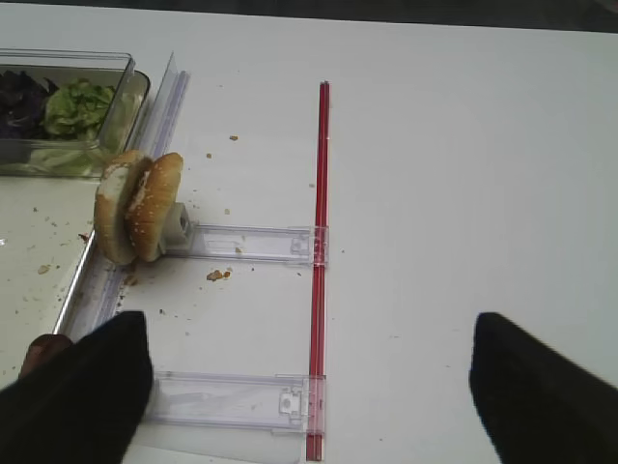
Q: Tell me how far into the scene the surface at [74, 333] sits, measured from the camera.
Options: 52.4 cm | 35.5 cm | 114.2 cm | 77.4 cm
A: 35.5 cm
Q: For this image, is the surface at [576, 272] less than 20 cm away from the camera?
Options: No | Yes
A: No
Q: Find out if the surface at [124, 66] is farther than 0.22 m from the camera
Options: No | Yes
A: Yes
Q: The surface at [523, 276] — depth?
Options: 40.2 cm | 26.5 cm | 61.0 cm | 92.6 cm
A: 40.2 cm
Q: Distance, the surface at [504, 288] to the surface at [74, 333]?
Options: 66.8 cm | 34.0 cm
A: 34.0 cm
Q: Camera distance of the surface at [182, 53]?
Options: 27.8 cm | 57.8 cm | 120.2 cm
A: 57.8 cm
